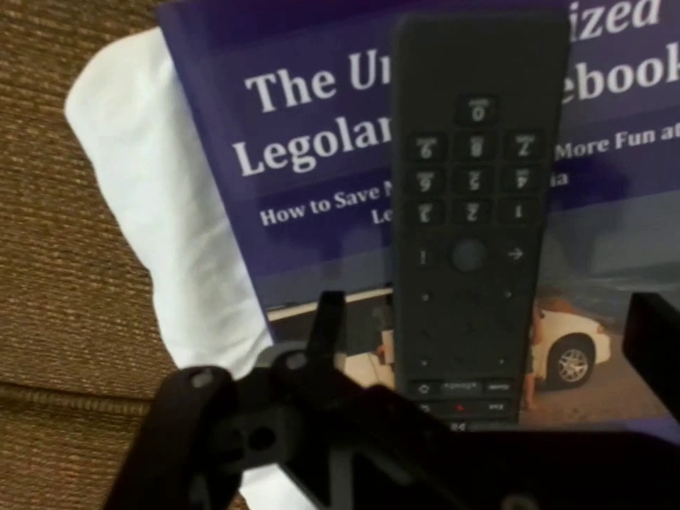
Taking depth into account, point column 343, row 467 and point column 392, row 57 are 3.8 in apart.
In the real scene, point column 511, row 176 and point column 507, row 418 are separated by 3.6 in, point to point.
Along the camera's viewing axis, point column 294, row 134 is 6.4 in out.
